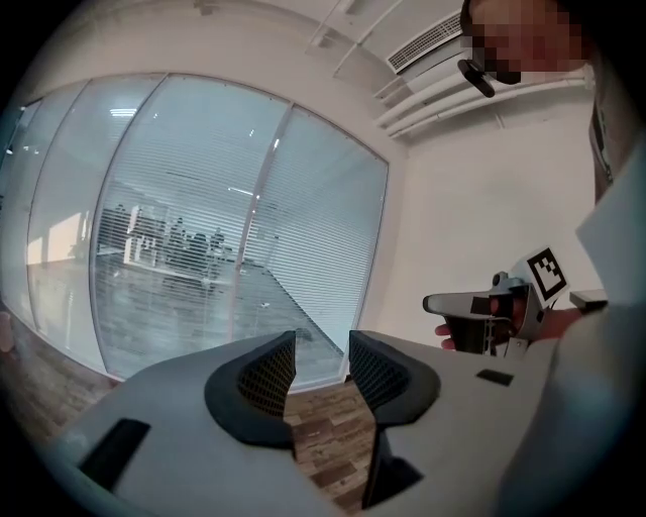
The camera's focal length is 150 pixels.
The distance between the lens and point column 356, row 153 is 1.24 m.
The camera is separated from point column 317, row 311 by 1.20 m.
The segment joining point column 183, row 221 and point column 305, row 135 has a length of 1.05 m.
